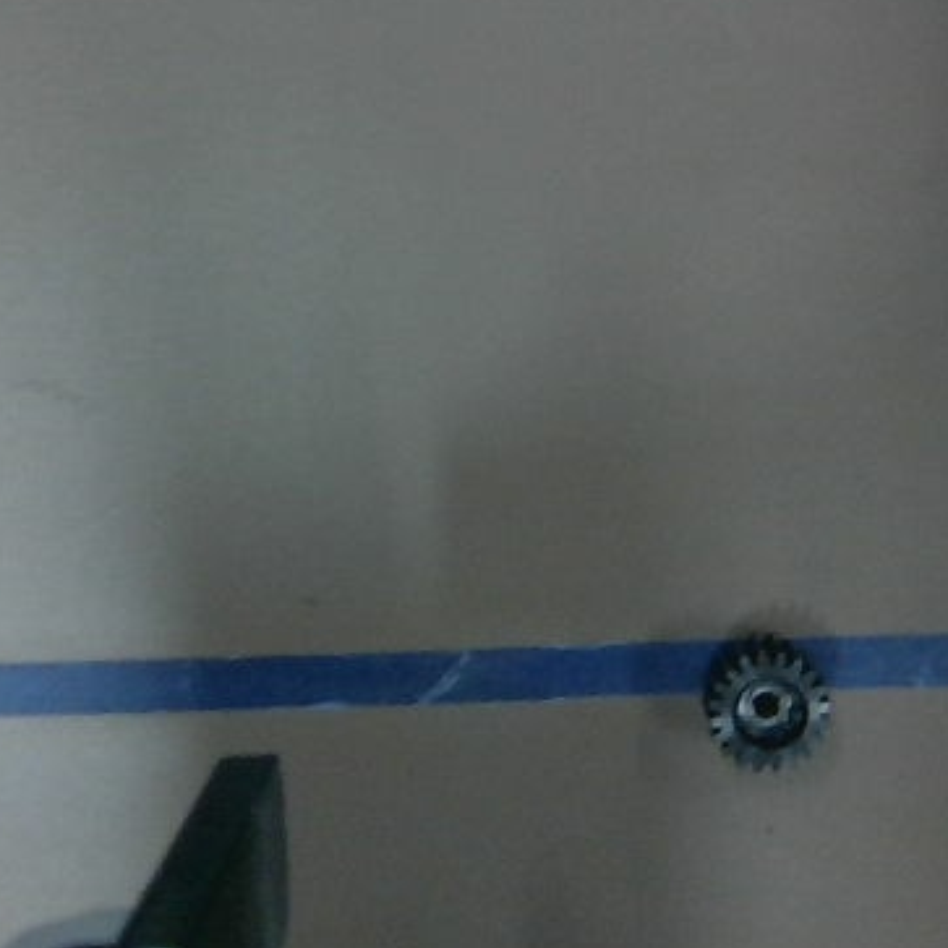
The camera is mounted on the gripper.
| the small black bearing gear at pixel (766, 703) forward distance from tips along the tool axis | 59mm |
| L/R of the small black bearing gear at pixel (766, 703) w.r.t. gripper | right |
